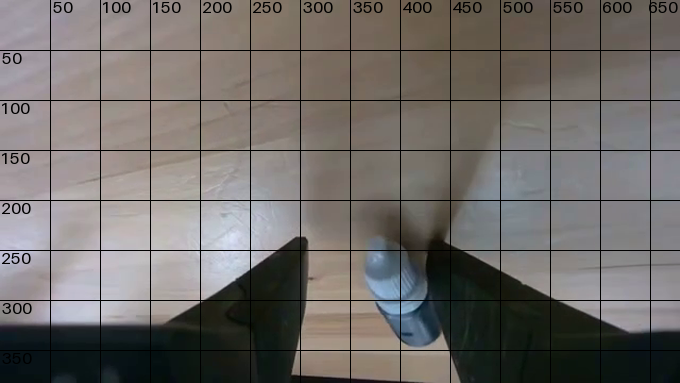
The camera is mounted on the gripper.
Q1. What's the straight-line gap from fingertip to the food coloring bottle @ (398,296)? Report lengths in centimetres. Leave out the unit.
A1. 1.6

